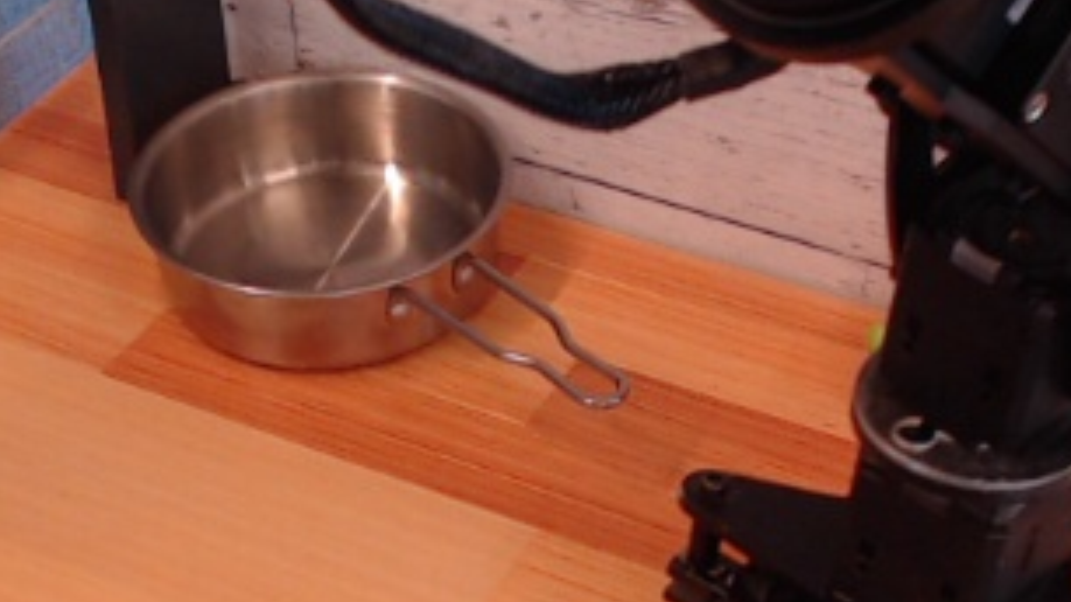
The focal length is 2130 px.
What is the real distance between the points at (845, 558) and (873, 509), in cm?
1.3
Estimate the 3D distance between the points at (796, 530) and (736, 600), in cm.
1.8
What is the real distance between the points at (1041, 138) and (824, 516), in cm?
12.7
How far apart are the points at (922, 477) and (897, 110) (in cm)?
5.8
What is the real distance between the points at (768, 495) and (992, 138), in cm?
13.4
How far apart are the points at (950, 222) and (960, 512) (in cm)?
4.9
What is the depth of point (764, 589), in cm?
39.6
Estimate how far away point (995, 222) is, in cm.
32.8
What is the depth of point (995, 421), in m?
0.332
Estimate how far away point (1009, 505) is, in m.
0.338
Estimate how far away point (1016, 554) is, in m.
0.359
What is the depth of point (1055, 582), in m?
0.387
